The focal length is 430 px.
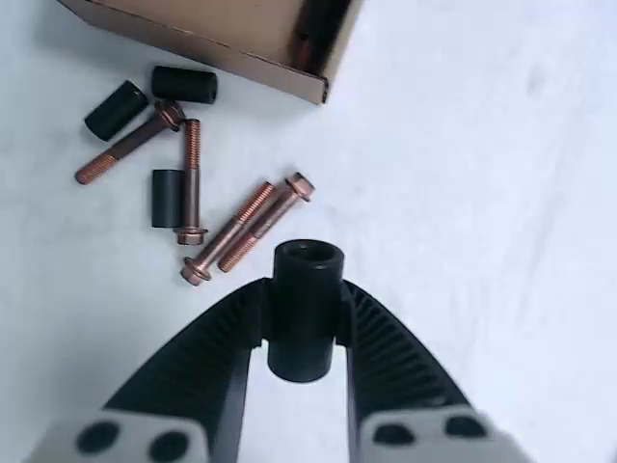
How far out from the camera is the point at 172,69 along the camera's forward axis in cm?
24.1

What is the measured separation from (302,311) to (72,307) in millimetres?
205

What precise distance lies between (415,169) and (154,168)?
0.155 m

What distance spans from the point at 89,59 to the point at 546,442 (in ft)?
1.185

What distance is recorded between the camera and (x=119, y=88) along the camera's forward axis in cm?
24.3

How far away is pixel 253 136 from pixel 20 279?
6.58 inches

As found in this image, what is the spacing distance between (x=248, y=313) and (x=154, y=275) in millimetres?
167

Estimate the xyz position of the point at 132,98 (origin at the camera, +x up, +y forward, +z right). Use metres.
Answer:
(0.074, 0.242, -0.102)

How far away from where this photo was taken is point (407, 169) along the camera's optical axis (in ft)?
0.846

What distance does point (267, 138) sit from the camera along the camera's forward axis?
257 mm

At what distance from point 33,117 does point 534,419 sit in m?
0.355

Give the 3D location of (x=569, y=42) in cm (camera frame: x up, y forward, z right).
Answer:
(10.8, 25.0, 14.5)

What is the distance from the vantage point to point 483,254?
262 millimetres

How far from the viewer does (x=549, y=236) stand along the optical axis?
26.1cm

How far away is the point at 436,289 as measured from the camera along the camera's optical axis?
264mm

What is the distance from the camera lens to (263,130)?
0.257m

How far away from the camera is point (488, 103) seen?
254 mm

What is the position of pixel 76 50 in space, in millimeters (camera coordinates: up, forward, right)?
(105, 253, -139)
